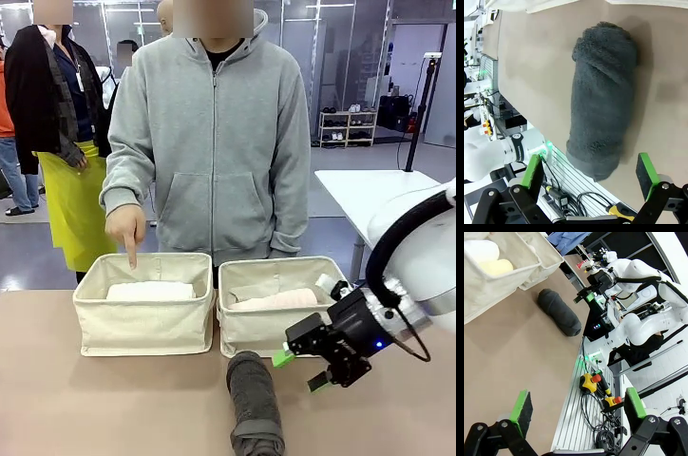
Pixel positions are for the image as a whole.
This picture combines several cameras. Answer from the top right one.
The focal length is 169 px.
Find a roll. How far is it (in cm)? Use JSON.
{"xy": [601, 100], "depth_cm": 18.8}
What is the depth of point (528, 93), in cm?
46.6
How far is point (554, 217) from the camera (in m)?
0.80
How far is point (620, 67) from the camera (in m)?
0.18
